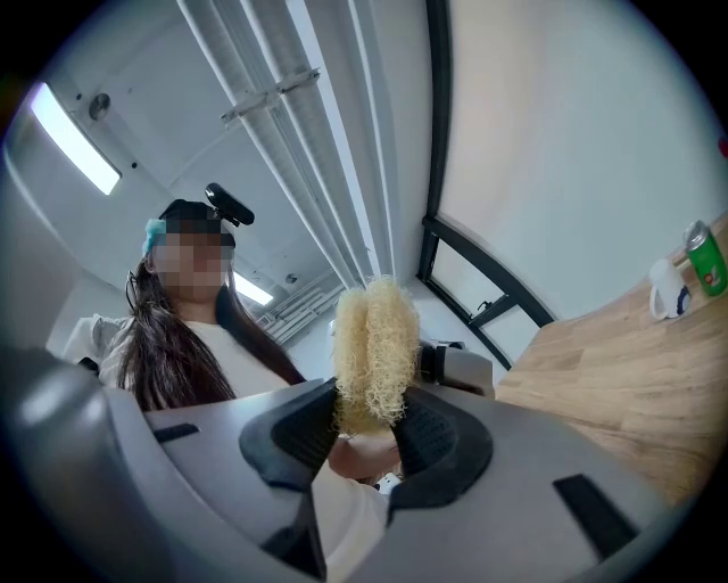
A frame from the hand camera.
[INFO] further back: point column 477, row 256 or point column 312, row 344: point column 312, row 344
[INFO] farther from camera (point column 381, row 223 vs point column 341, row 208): point column 381, row 223
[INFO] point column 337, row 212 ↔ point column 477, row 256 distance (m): 0.987
